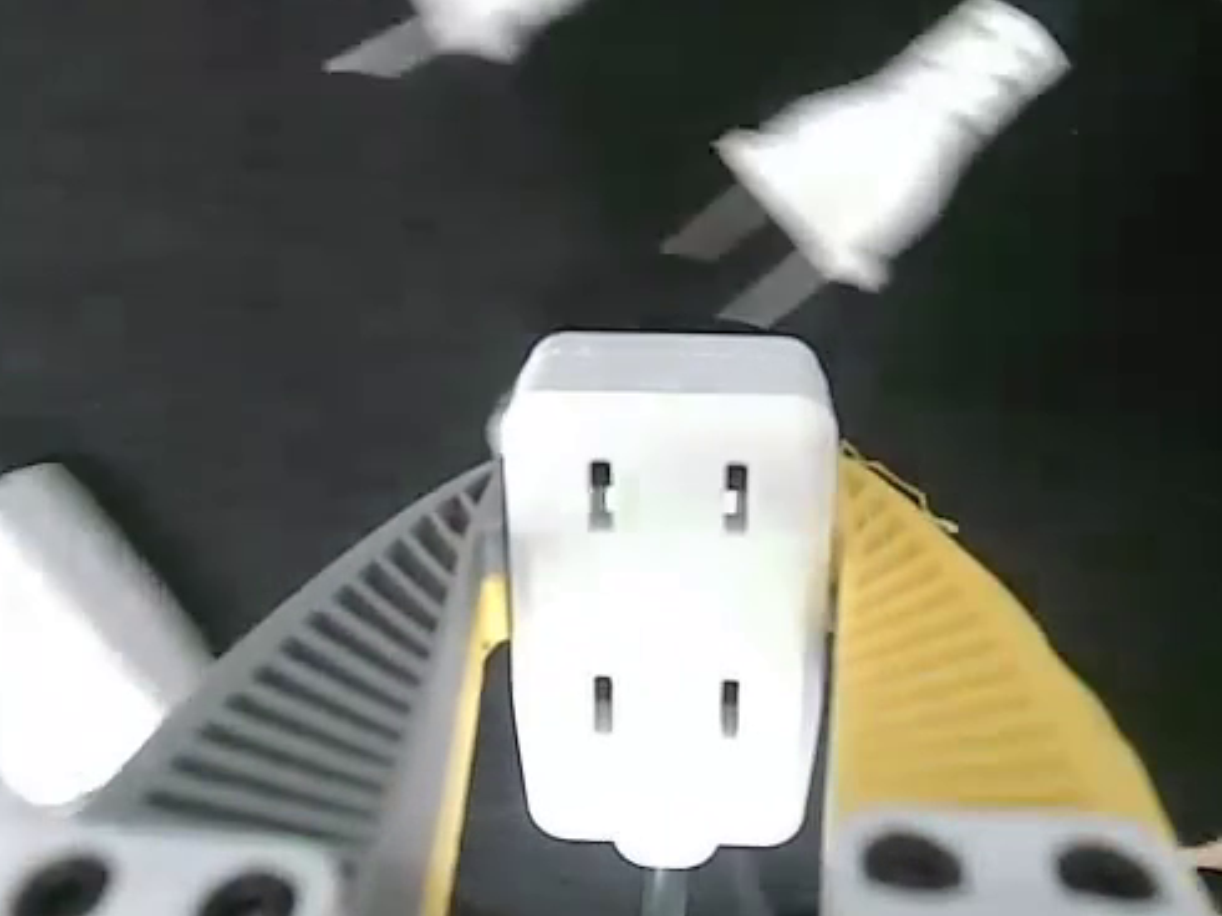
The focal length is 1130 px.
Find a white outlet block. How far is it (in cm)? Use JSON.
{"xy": [670, 459], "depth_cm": 11.6}
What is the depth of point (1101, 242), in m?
0.166
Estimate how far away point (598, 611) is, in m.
0.123
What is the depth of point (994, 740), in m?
0.085
